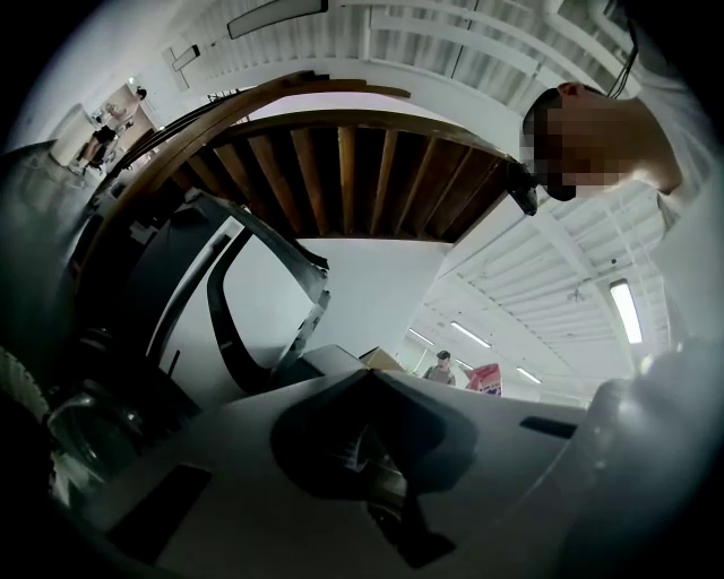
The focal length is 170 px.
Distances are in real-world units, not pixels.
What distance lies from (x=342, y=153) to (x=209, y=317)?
1.110 metres

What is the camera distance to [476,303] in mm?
2753

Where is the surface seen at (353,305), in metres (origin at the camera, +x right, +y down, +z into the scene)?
(-0.096, 0.168, 1.719)

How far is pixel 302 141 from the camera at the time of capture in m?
0.827

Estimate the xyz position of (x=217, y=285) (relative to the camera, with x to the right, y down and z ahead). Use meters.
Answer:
(-0.419, -0.011, 0.403)

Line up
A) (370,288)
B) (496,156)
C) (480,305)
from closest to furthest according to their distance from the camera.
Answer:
(496,156) → (370,288) → (480,305)

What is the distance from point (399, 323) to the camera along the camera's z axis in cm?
174.4

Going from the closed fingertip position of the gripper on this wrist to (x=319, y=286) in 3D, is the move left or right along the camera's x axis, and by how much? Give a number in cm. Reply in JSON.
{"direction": "left", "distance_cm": 17.4}

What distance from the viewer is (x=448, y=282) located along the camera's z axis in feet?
9.213

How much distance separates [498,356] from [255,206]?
5919 millimetres

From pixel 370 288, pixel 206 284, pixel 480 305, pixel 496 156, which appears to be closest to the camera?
pixel 206 284

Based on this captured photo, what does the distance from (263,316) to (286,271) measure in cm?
15.1

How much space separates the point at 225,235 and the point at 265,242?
0.133 metres

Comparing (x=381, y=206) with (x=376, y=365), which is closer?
(x=376, y=365)

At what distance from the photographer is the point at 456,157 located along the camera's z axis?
35.34 inches

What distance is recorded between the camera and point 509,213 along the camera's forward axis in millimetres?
1066

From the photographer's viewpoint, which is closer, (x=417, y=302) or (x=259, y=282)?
(x=259, y=282)

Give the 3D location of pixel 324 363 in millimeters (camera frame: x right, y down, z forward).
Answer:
(-86, 164, 353)

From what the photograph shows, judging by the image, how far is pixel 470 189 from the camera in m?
1.150

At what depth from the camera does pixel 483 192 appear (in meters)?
1.191

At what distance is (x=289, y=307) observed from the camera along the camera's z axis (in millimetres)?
521

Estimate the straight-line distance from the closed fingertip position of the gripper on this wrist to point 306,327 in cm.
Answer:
121.9

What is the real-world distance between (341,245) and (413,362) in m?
5.440

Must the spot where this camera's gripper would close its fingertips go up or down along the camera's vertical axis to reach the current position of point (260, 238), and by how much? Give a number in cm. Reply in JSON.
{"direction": "up", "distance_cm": 21.1}

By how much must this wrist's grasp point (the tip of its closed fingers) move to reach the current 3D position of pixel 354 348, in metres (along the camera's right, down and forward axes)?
(-0.090, 0.532, 1.506)

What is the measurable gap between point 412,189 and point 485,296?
2.273 meters

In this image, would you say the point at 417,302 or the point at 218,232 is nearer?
the point at 218,232
